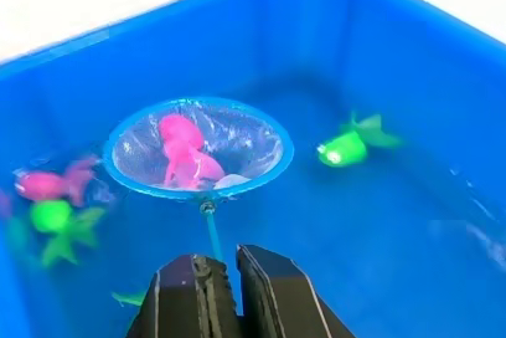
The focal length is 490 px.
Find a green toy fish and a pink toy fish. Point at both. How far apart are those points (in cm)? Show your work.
Green toy fish: at (346, 149), depth ≈ 22.6 cm
Pink toy fish: at (35, 184), depth ≈ 23.6 cm
Offset in the image plane ≈ 14.8 cm
Depth offset = 23.6 - 22.6 = 1.0 cm
Straight-line distance = √(offset in the image plane² + depth offset²) = √(14.8² + 1.0²) = 14.8 cm
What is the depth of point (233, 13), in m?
0.241
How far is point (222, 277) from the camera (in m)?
0.083
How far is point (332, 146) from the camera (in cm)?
22.9
